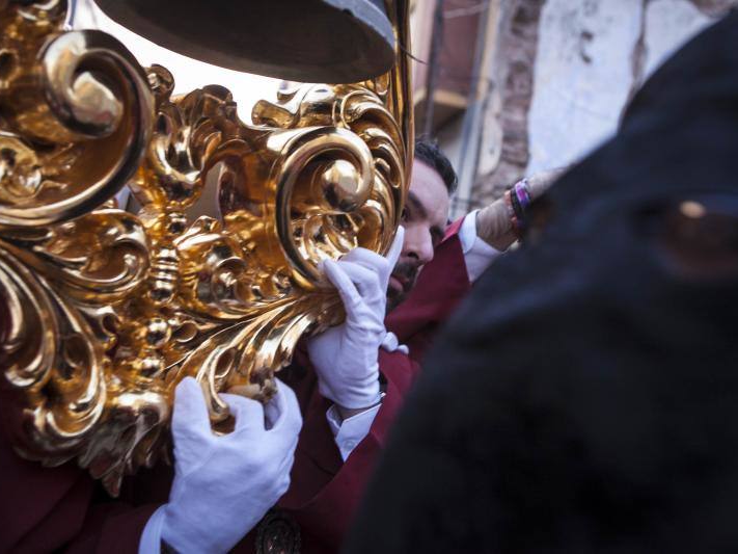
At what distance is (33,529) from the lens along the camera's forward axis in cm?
92

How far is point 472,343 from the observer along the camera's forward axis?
366 millimetres

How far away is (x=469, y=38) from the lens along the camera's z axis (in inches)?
256

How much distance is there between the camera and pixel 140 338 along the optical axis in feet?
3.16

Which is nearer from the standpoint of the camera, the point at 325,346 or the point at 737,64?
the point at 737,64

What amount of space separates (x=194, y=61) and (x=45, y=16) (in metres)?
0.32

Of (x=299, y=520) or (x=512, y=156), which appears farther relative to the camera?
(x=512, y=156)

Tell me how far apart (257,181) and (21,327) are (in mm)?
393

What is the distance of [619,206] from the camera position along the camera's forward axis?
35cm

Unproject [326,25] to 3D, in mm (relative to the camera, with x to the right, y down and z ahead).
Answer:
(-57, -339, 1068)

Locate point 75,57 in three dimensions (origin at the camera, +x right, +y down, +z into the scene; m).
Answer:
(-0.30, -0.22, 0.82)

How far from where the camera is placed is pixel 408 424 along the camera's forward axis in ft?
1.23

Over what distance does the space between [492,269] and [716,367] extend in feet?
0.40

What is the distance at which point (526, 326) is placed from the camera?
0.35 m

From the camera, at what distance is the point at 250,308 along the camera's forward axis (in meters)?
1.09

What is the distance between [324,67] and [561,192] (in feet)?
2.65

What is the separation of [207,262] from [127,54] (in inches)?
11.1

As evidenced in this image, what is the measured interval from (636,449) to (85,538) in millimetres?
846

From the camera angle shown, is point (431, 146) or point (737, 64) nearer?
point (737, 64)

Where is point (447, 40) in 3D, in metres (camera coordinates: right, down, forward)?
(0.65, -1.95, 6.50)

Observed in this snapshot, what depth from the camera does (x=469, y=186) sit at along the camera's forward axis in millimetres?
5994

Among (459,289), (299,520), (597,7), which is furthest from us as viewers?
(597,7)

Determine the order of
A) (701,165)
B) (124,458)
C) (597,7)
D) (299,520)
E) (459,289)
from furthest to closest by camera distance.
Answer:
(597,7)
(459,289)
(299,520)
(124,458)
(701,165)
